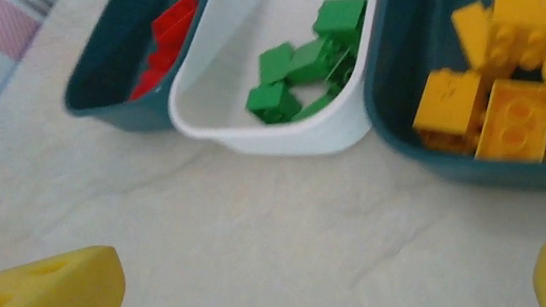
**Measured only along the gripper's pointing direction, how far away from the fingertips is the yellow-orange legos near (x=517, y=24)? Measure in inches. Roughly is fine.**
About 6 in along the axis.

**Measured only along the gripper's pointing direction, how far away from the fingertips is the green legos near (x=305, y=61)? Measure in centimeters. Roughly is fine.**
About 24 cm along the axis.

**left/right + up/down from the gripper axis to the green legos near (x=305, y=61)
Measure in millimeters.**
Shift 15 mm left and 37 mm down.

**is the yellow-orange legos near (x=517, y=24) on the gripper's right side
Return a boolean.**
true

